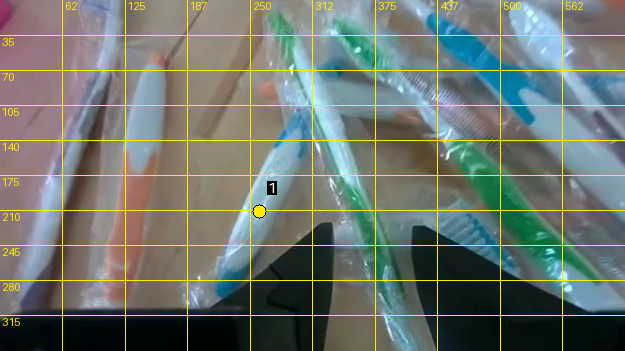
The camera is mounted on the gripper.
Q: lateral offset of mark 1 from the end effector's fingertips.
Left by 4.1 centimetres.

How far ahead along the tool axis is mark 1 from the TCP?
Approx. 2.0 centimetres.

